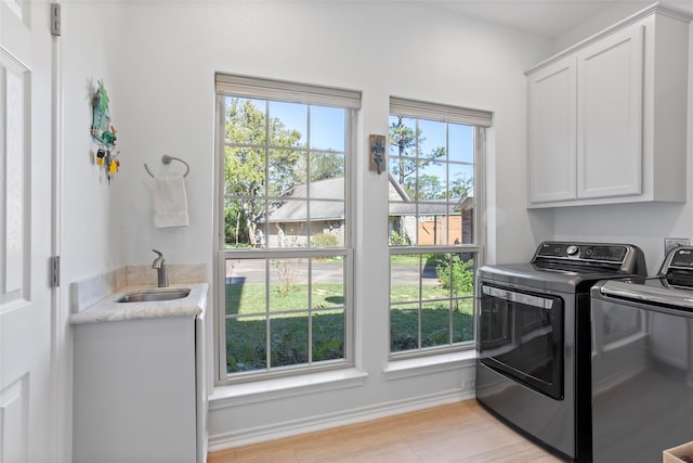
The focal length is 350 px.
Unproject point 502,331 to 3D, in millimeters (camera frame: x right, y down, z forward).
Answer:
(1003, 639, 2246)

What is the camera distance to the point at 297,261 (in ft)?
7.45

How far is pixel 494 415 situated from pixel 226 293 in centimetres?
190

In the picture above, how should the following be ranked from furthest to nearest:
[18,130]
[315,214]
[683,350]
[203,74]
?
[315,214]
[203,74]
[683,350]
[18,130]

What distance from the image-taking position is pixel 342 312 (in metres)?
2.38

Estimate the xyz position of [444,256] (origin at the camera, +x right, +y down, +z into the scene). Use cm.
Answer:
(74, 19, 264)

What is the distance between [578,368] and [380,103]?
1.90 m

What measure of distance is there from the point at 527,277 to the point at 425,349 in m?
0.92

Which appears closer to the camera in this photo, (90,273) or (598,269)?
(90,273)

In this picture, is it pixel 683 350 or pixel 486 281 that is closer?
pixel 683 350

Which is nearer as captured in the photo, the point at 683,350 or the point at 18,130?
the point at 18,130

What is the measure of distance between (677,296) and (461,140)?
167cm

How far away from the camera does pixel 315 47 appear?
2172mm

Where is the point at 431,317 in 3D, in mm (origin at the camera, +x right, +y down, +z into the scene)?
(634, 638, 2611)

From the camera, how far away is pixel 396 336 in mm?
2520

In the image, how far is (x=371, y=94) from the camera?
229 centimetres

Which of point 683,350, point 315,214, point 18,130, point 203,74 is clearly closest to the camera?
point 18,130

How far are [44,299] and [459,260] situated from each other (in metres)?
2.42

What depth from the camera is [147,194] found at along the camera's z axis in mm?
1893

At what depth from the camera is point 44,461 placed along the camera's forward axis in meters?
1.17

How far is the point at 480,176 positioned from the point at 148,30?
2.37 m

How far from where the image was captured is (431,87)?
247 cm

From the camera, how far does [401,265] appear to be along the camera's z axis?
2.52 meters
